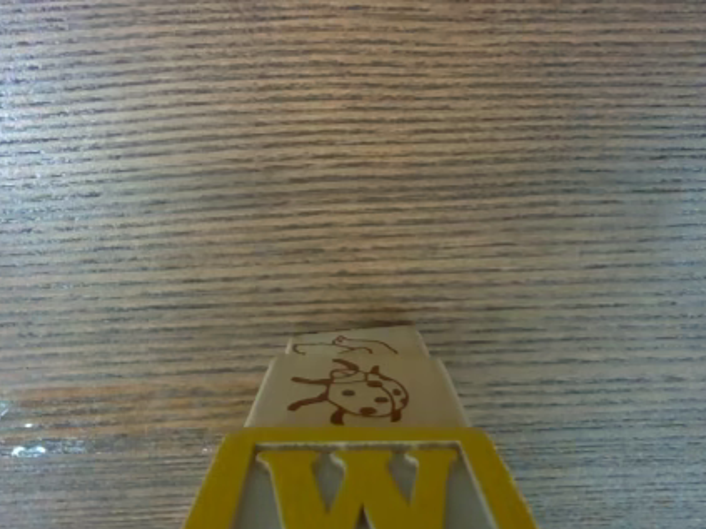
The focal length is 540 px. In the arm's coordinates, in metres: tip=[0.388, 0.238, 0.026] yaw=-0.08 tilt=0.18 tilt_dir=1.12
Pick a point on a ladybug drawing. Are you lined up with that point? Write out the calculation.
Ladybug drawing: at (364, 392)
Going straight down, the gripper lands at: (347, 406)
Error right in the picture ~ 0.001 m
Error up in the picture ~ 0.020 m
Picture right, in the arm's axes = (cos(yaw), sin(yaw)) = (cos(-0.08), sin(-0.08)) = (0.997, -0.080)
Picture up, in the arm's axes = (-sin(yaw), cos(yaw)) = (0.080, 0.997)
Move = error right * picture right + error up * picture up = 0.001 * (0.997, -0.080) + 0.020 * (0.080, 0.997) = (0.003, 0.020) m
New position = tip + move = (0.388, 0.238) + (0.003, 0.020) = (0.391, 0.258) m
Distance to move = sqrt(0.003**2 + 0.020**2) = 0.02022 m
Lined up (within 0.02 m)? 0.02022 >= 0.02, so no
